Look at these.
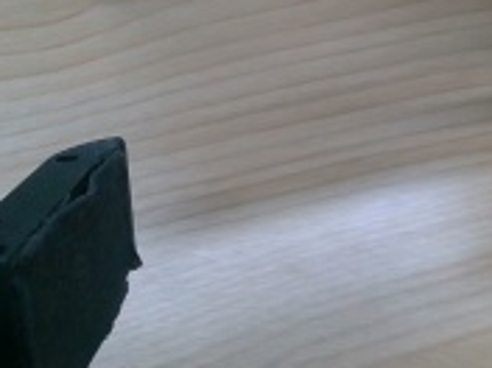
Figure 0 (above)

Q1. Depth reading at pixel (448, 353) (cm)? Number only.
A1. 13

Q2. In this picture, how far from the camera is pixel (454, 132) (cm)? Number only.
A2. 16

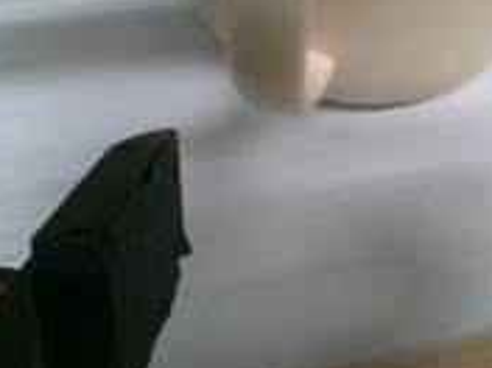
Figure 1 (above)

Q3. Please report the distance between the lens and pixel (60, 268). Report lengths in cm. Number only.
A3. 7

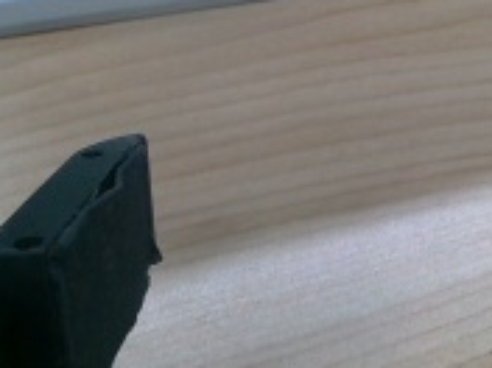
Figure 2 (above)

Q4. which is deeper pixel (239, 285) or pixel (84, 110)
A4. pixel (84, 110)

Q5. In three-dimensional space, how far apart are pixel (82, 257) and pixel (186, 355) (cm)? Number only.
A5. 7

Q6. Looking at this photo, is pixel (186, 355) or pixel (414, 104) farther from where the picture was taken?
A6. pixel (414, 104)

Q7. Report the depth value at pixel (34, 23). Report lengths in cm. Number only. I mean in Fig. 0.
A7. 18

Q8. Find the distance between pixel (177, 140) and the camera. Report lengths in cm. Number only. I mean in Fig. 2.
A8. 17

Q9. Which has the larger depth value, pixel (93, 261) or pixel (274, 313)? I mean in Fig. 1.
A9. pixel (274, 313)

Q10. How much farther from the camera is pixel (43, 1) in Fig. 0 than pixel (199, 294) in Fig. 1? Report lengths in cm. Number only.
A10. 6

